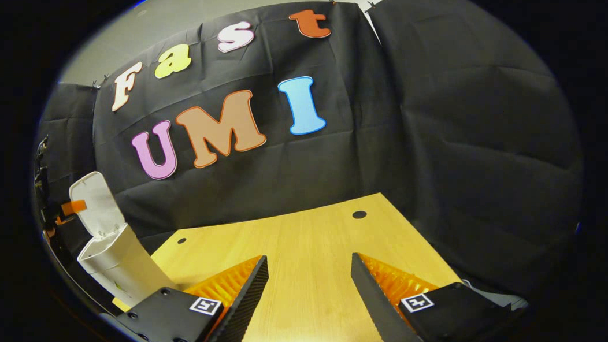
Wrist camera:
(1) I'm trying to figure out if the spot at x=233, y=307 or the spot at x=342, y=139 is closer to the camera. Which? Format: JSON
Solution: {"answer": "spot at x=233, y=307"}
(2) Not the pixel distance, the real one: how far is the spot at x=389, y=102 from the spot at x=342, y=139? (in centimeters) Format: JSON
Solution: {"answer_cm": 35.4}
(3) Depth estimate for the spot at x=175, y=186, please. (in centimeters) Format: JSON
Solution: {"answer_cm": 80.8}
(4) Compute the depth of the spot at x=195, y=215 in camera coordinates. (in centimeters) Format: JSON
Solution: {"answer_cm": 84.9}
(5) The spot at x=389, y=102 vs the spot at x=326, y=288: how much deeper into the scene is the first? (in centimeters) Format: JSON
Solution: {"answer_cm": 49.5}
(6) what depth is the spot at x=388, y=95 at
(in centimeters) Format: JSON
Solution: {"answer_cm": 84.4}
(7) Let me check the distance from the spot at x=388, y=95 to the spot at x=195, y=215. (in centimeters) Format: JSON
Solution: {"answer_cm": 121.8}
